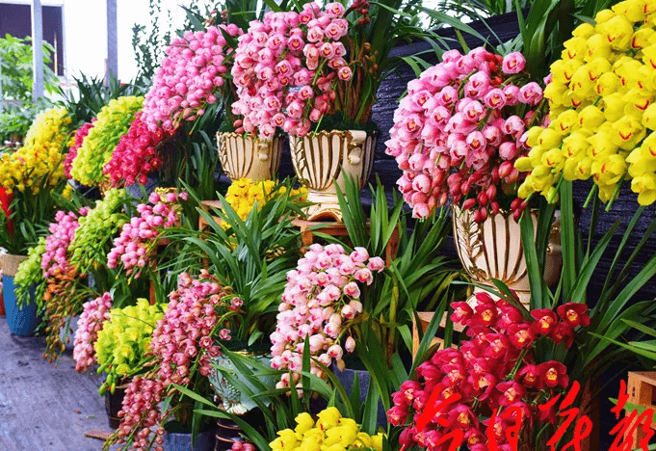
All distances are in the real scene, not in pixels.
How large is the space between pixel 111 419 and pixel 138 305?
0.57 metres

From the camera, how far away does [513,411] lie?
118cm

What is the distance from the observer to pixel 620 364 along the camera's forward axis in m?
1.66

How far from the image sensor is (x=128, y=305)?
323 cm

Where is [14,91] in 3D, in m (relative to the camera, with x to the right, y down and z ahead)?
(-3.84, -1.65, 9.17)

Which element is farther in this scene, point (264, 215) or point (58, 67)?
point (58, 67)

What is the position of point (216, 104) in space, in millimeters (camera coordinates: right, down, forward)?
(-419, -454, 2811)

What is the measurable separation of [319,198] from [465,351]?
974 mm

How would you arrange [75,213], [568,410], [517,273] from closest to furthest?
[568,410]
[517,273]
[75,213]

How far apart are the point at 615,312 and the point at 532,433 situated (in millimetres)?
252

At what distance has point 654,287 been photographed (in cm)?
153

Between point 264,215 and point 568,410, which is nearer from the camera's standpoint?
point 568,410

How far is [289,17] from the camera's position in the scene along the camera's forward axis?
1980 mm

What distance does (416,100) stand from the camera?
55.3 inches

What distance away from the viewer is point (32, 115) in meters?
5.77

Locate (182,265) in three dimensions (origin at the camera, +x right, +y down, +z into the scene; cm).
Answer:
(-57, 16, 291)

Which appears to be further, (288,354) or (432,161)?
(288,354)

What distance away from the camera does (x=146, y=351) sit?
2.43 meters

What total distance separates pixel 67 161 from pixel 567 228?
3219mm

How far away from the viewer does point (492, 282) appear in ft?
4.80

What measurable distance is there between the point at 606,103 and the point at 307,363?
3.24 feet

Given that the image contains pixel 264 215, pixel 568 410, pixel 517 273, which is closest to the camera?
pixel 568 410

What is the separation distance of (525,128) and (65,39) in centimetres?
902
